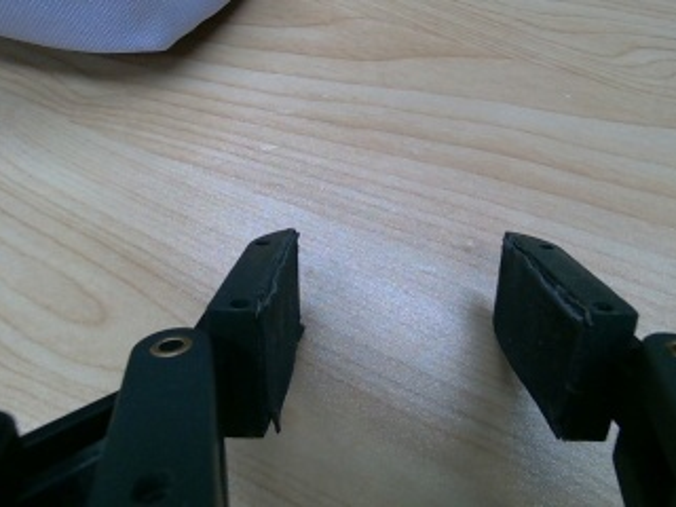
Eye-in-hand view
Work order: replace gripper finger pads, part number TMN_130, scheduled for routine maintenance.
Give me the direct distance from the point at (410, 470) to the point seen at (72, 24). -> The distance is about 14.9 centimetres.
distance camera the point seen at (72, 24) -> Looks like 13.5 centimetres.
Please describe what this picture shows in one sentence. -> The picture shows the two black jaws of an open gripper above a light wood-grain surface, with part of a pale, fabric-like item visible at the upper left.
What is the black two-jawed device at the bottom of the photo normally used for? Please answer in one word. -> Gripping
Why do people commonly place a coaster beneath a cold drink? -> A coaster protects the surface of the furniture from moisture and water rings.
If you measured straight from the point at (516, 119) to the point at (562, 117) with a ruler, what would you get? -> About 1.5 centimetres.
The point at (516, 119) and the point at (410, 470): which of them is farther from the lens? -> It's the point at (516, 119).
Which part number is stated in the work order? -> TMN_130
